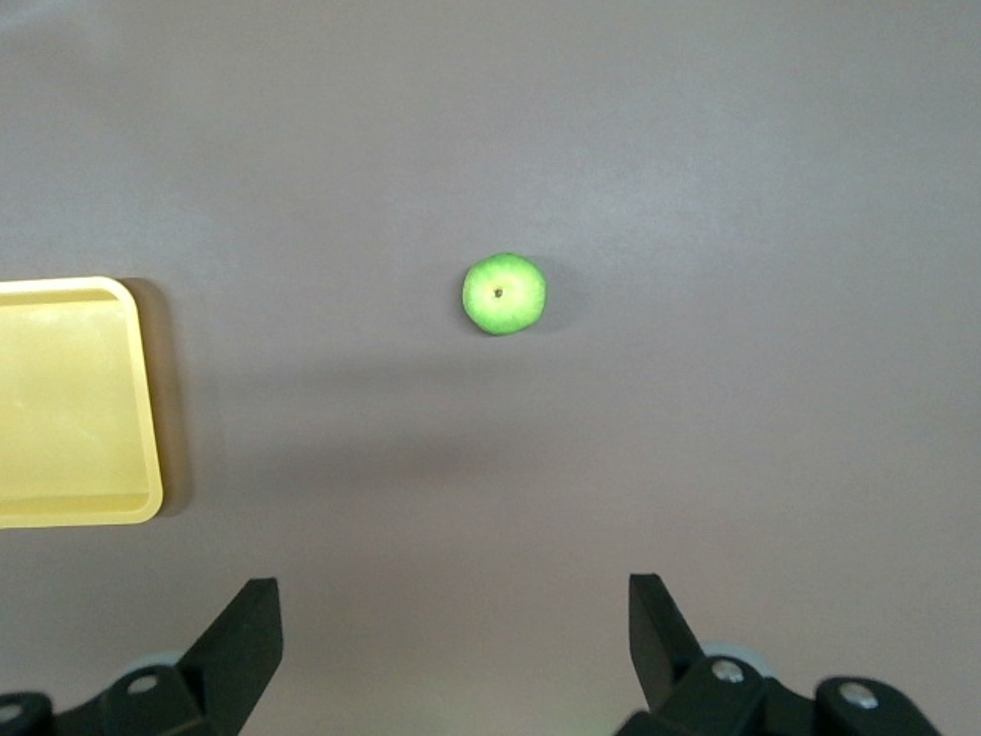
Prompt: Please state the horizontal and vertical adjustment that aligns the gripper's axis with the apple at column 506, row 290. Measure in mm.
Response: The gripper should go 26 millimetres right and 88 millimetres up.

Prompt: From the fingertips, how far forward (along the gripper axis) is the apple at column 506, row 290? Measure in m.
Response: I'd say 0.386 metres.

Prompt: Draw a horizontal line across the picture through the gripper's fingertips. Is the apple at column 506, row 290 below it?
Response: No.

